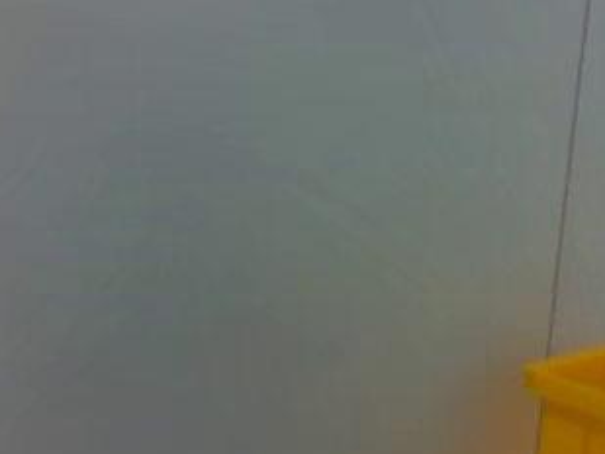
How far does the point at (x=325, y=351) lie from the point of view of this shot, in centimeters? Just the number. 49.7
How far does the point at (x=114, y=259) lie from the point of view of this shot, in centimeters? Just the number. 41.2
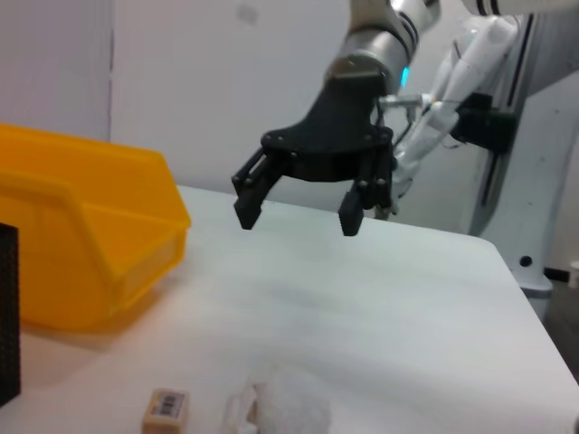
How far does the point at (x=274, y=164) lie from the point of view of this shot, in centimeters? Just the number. 40.9
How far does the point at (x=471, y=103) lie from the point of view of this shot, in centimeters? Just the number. 194.1
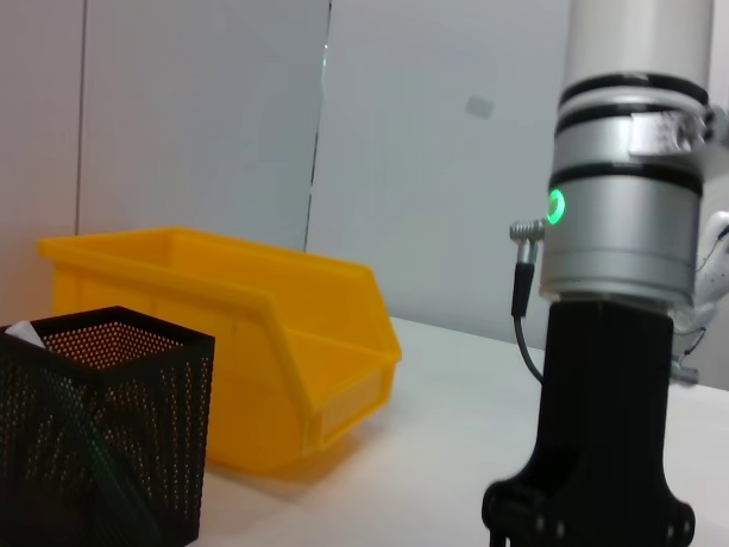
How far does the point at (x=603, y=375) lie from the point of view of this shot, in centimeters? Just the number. 26.8
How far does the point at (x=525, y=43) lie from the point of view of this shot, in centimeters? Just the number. 83.7
